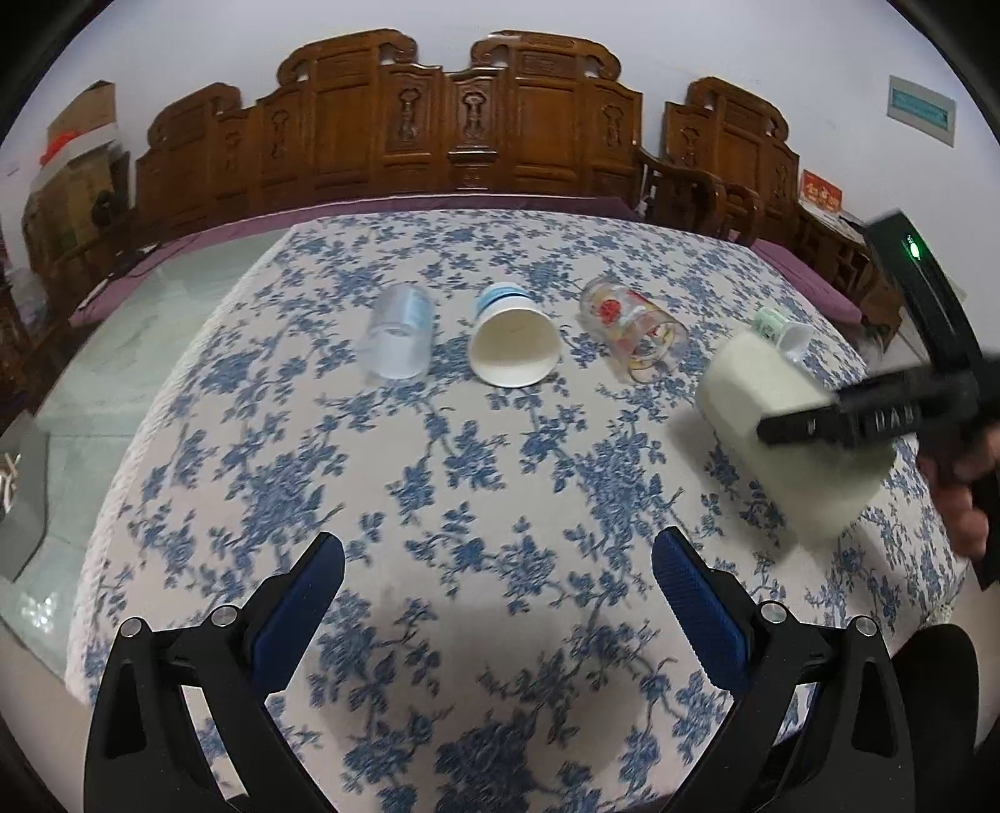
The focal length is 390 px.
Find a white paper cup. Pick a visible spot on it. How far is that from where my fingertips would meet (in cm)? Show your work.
Where the fingertips would meet: at (498, 525), depth ≈ 13.1 cm
White paper cup: at (515, 345), depth ≈ 29.0 cm
Forward = object depth - fingertip depth = 29.0 - 13.1 = 15.9 cm
Right of the fingertips ≈ 1.3 cm
Down from the fingertips ≈ -9.6 cm
Total distance = sqrt(forward^2 + right^2 + down^2) = sqrt(15.9^2 + 1.3^2 + (-9.6)^2) = 18.6 cm
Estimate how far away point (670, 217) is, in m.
0.907
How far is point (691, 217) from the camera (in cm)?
80.6
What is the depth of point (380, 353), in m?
0.290
